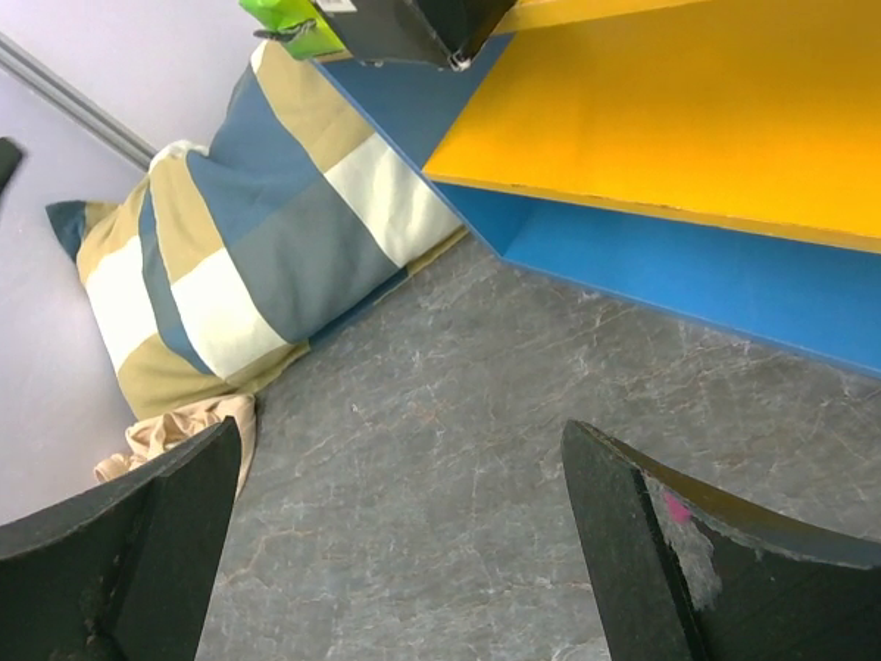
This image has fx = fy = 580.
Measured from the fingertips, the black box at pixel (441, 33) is 6.6 inches away.
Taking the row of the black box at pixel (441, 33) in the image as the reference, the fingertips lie below it.
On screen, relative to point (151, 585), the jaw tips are higher.
